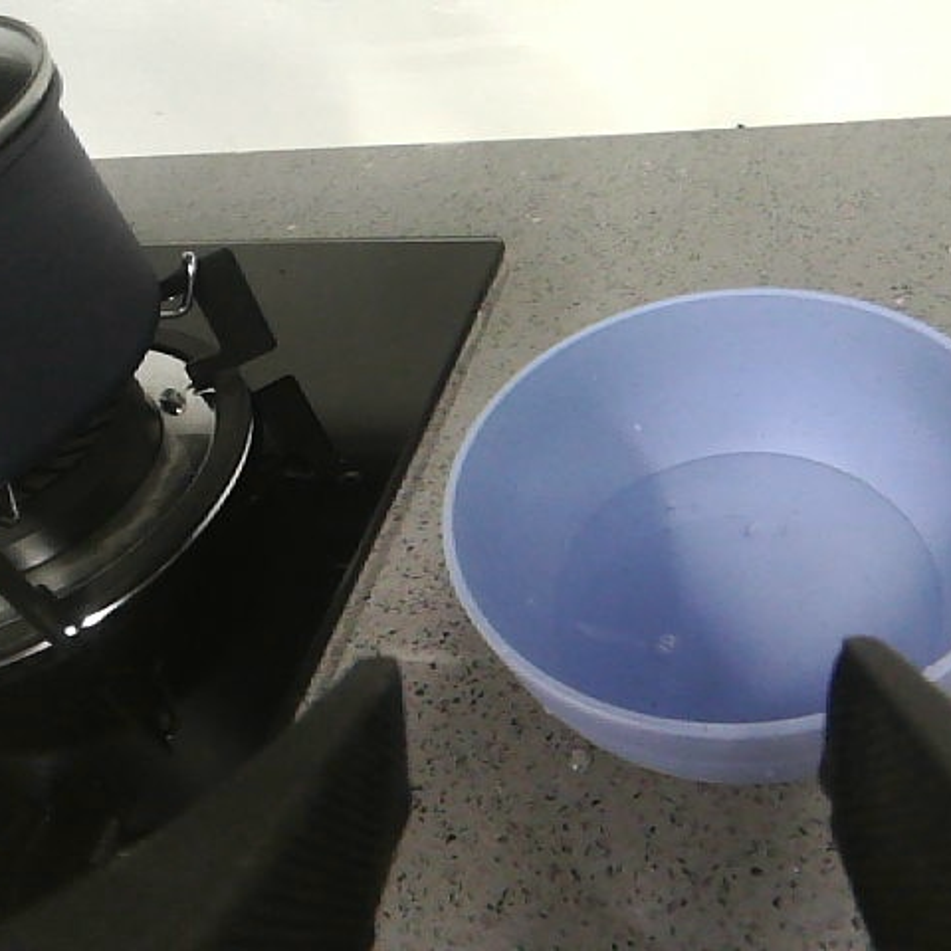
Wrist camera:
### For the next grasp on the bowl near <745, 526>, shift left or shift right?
Right

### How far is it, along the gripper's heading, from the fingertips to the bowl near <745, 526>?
182 mm

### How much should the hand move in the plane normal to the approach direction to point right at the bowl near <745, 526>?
Right by 42 mm, down by 59 mm

